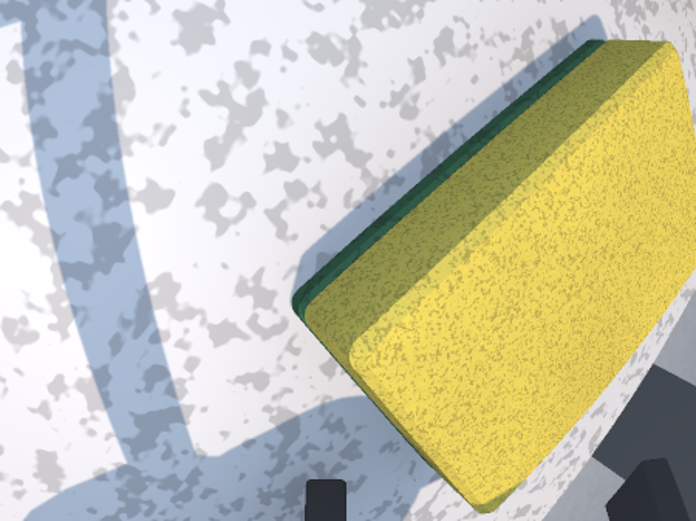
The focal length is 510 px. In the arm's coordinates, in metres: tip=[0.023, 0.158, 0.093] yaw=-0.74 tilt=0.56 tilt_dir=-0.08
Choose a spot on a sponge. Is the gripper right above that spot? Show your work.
Sponge: at (523, 268)
Going straight down, the gripper lands at: (453, 460)
Offset right in the image ≈ -0.010 m, after correcting for the viewing angle (in raw pixels, the point is right of the landing spot)
Offset up in the image ≈ 0.066 m
Image right, in the arm's axes = (cos(yaw), sin(yaw)) = (cos(-0.74), sin(-0.74)) = (0.738, -0.674)
Image up, in the arm's axes = (-sin(yaw), cos(yaw)) = (0.674, 0.738)
Move = offset right × image right + offset up × image up = -0.010 × (0.738, -0.674) + 0.066 × (0.674, 0.738) = (0.037, 0.055) m
Goal = tip + move = (0.023, 0.158) + (0.037, 0.055) = (0.060, 0.213) m
Distance to move = √(0.037² + 0.055²) = 0.066 m
Lined up (within 0.02 m)? 0.066 ≥ 0.02, so no
